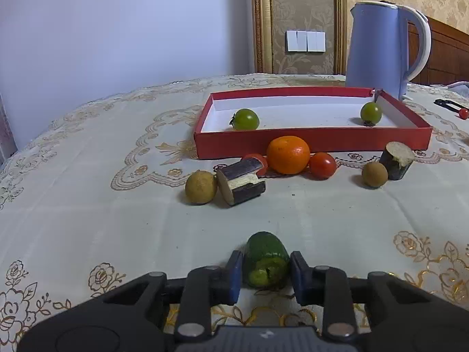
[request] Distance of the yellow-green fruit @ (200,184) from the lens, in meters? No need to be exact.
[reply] About 0.21 m from the camera.
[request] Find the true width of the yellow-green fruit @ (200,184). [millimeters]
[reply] Somewhere near 28 mm.
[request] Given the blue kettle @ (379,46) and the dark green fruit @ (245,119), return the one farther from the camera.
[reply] Looks like the blue kettle.
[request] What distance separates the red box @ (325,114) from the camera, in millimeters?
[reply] Maybe 404 mm.
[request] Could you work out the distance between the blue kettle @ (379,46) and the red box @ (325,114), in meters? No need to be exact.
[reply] I get 0.23 m.
